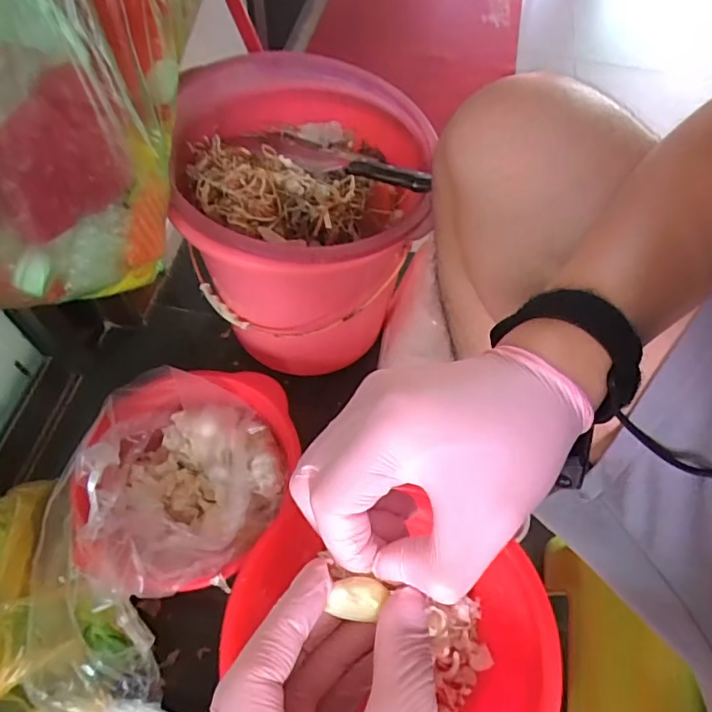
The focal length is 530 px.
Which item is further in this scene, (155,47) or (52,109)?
(155,47)

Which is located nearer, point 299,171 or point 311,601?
point 311,601

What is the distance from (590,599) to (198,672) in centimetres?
47.3

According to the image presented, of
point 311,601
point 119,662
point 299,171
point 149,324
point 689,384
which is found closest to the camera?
point 311,601

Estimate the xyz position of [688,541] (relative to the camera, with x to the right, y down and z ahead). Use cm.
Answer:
(22.2, 12.4, 35.0)

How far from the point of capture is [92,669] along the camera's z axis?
484mm

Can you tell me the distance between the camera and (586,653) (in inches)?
21.85

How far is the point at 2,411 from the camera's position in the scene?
701mm

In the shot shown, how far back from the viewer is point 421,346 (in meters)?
0.731

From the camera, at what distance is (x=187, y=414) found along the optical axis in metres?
0.721

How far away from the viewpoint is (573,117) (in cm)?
36.8

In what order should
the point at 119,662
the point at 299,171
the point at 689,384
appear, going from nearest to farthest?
the point at 689,384 < the point at 119,662 < the point at 299,171

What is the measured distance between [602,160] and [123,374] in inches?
30.23

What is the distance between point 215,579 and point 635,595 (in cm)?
40.9

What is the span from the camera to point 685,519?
0.352 metres

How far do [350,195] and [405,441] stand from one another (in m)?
0.455

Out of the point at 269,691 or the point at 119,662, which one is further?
the point at 119,662

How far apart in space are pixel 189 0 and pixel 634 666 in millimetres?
714

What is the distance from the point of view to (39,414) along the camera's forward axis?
0.770 m

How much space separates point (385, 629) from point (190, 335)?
775 millimetres

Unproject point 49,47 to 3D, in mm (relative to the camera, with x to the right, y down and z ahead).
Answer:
(-177, -178, 303)

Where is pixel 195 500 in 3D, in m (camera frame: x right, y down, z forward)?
(-0.212, 0.190, 0.694)

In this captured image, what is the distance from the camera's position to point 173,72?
44.0 centimetres
